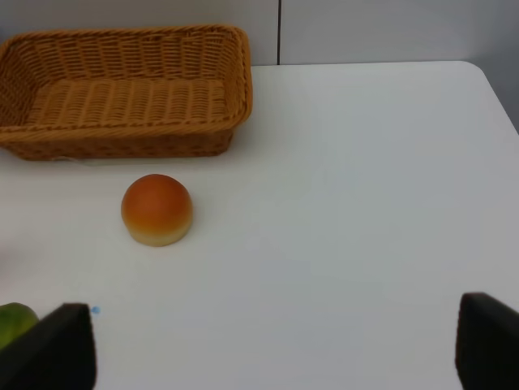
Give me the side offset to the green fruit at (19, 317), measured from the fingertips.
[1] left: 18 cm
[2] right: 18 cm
[1]
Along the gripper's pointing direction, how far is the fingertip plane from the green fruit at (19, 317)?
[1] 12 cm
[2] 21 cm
[2]
